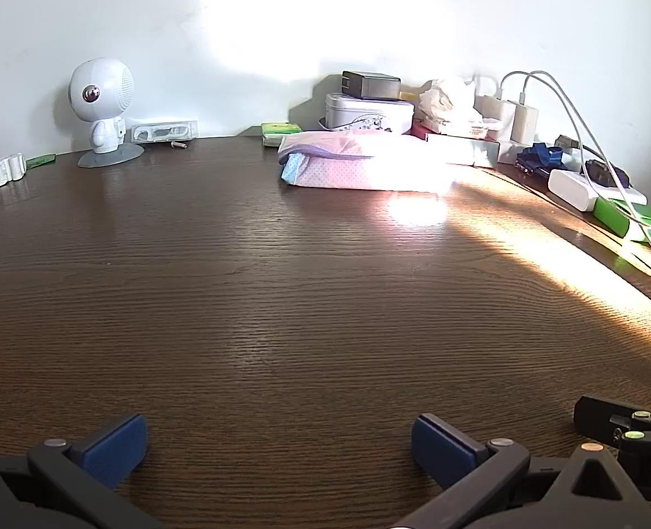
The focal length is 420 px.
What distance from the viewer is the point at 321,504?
125 mm

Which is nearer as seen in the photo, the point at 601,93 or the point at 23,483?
the point at 23,483

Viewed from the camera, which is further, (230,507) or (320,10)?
(320,10)

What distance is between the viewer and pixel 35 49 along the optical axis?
0.421m

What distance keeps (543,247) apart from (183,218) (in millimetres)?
291

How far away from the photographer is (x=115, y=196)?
13.62 inches

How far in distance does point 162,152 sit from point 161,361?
0.363 meters

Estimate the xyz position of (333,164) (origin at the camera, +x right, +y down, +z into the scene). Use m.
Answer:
(0.008, -0.089, 0.364)

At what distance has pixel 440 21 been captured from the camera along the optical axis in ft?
1.610

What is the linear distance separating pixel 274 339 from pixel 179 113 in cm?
43.7

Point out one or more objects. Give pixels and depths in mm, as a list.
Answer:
- pale wall (60,8): 401 mm
- dark wooden table (260,297): 225 mm

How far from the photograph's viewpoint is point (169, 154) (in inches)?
18.01

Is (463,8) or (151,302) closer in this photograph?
(151,302)

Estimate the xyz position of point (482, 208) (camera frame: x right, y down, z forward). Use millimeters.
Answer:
(147, -54, 368)

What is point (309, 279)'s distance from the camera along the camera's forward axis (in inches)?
9.60

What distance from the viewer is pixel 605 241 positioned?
34.7cm

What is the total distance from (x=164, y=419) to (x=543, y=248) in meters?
0.304

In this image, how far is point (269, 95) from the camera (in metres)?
0.524
